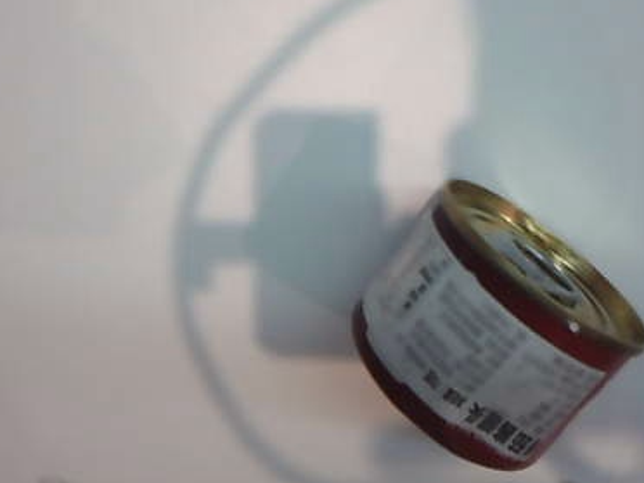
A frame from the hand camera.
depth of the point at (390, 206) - 0.197 meters.
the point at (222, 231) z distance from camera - 0.207 meters.
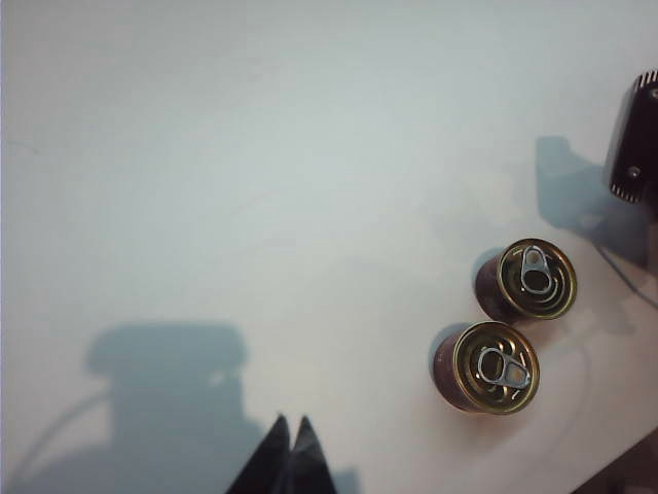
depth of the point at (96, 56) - 0.340 meters.
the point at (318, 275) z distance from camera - 0.316 meters.
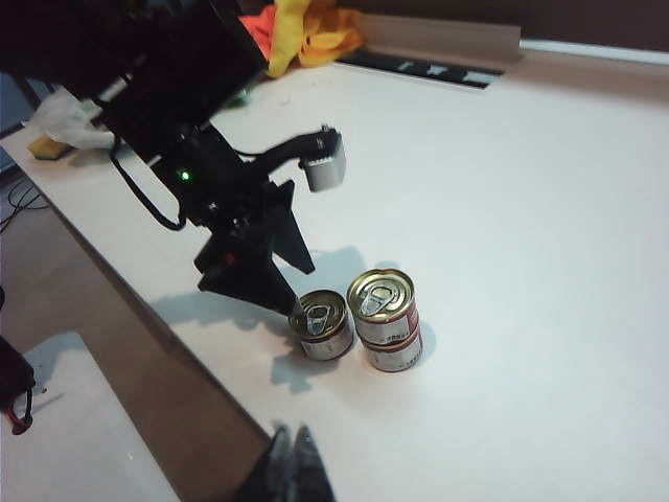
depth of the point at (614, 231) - 0.461 meters.
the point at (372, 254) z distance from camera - 0.512 meters.
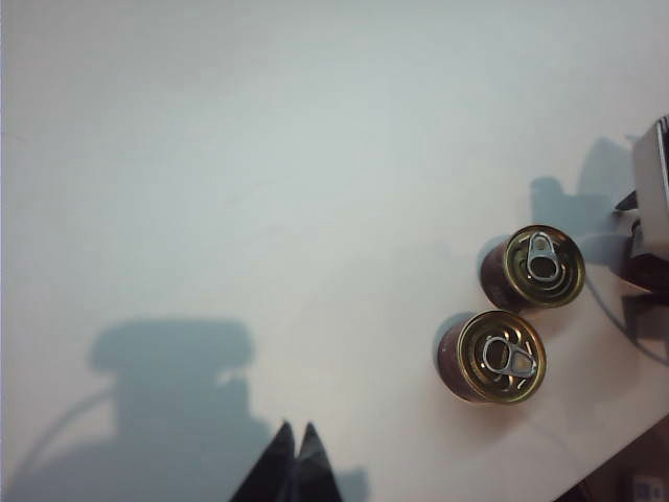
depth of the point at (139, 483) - 0.261 meters.
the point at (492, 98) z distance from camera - 0.374 meters.
